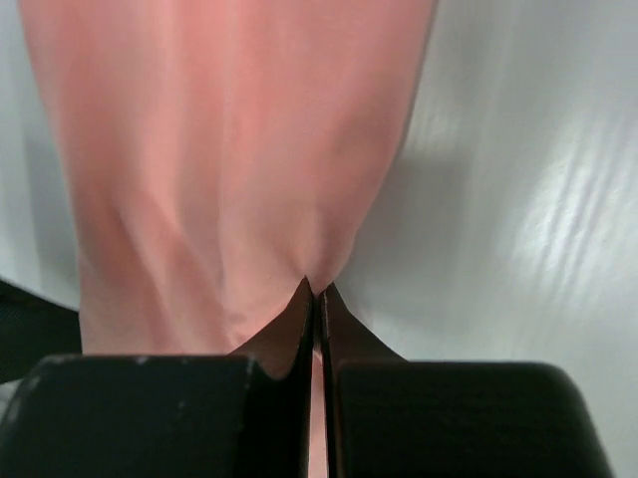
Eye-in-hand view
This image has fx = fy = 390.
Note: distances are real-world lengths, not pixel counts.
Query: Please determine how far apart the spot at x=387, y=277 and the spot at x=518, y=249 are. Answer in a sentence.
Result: Between the spot at x=387, y=277 and the spot at x=518, y=249, the distance is 0.045 meters.
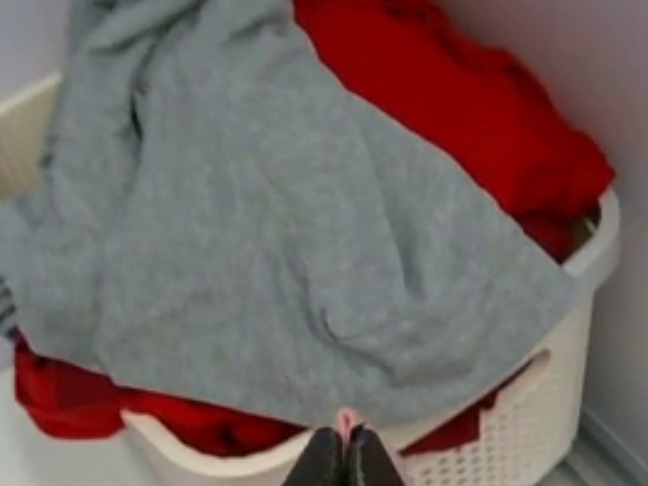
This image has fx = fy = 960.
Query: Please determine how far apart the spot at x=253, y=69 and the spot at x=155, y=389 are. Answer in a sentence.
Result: Between the spot at x=253, y=69 and the spot at x=155, y=389, the distance is 0.150 meters.
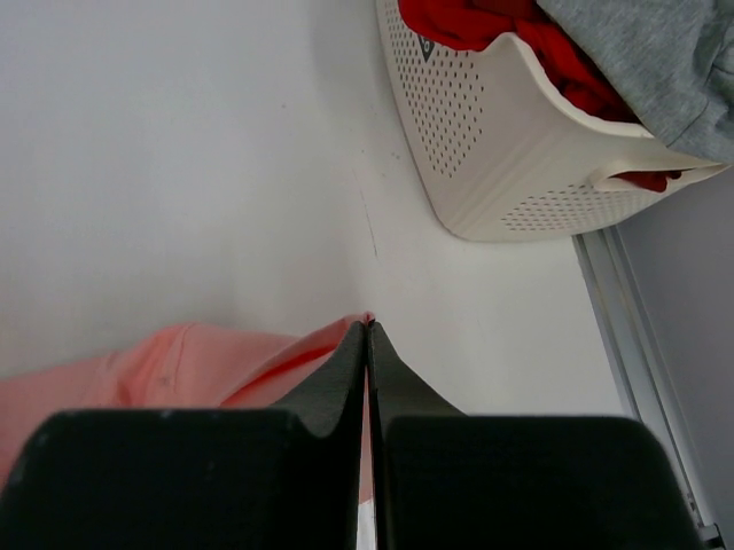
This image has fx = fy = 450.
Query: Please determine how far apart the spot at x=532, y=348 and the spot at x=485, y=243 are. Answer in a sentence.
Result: Between the spot at x=532, y=348 and the spot at x=485, y=243, the distance is 0.109 meters.
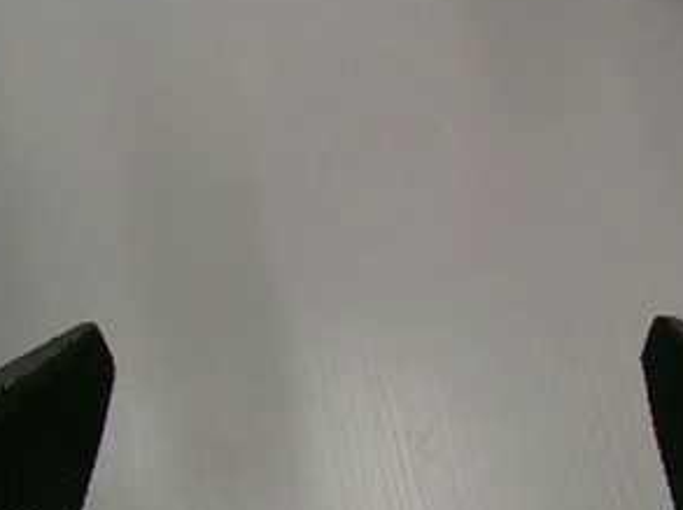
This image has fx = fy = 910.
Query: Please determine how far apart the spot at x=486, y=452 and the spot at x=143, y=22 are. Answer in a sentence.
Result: Between the spot at x=486, y=452 and the spot at x=143, y=22, the distance is 0.210 meters.
